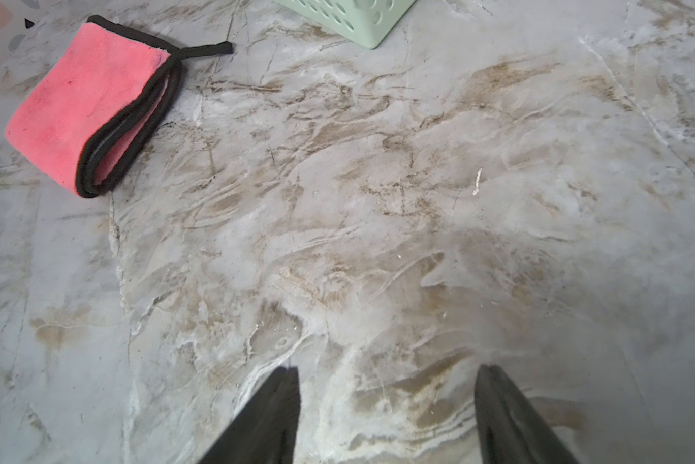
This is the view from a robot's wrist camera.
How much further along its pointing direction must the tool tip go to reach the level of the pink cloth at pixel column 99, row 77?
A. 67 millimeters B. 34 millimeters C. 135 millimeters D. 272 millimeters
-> D. 272 millimeters
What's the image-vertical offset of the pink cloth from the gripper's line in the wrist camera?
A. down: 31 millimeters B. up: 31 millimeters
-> B. up: 31 millimeters
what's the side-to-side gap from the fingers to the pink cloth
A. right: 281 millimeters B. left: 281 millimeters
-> B. left: 281 millimeters
